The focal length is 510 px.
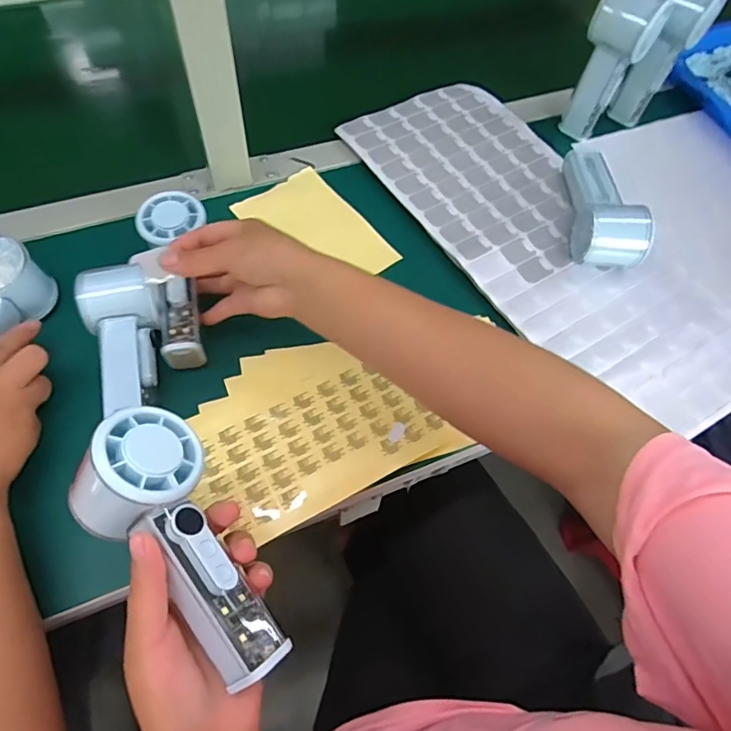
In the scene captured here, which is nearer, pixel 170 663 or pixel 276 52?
pixel 170 663

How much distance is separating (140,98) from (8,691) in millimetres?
1098

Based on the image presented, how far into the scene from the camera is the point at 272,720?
90.3 cm

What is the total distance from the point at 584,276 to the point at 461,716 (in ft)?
1.350

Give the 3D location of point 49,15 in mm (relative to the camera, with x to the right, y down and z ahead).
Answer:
(-543, -602, 894)

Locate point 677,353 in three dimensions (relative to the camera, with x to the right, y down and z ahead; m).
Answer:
(0.285, -0.011, 0.471)

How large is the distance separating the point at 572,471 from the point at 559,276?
0.256 meters

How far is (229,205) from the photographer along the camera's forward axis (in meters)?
0.545

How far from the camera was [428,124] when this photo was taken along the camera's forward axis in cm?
61.6

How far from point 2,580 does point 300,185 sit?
0.441m

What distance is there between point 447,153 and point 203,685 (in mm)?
556

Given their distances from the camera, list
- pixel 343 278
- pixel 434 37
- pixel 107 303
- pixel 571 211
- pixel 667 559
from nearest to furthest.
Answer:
pixel 667 559 < pixel 343 278 < pixel 107 303 < pixel 571 211 < pixel 434 37

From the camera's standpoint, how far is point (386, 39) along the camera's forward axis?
3.694 ft

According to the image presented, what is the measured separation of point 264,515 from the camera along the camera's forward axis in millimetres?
381

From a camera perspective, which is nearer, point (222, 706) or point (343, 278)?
point (222, 706)

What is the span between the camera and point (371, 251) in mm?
532

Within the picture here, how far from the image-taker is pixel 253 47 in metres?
1.155

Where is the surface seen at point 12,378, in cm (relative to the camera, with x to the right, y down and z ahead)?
(-25.3, 1.0, 36.4)

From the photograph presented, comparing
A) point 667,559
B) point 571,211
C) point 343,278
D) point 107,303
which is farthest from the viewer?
point 571,211

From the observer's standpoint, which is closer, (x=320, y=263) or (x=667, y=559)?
(x=667, y=559)

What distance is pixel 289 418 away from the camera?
41.1 centimetres

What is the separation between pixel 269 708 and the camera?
2.994 ft

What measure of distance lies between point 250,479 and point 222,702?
0.159 m
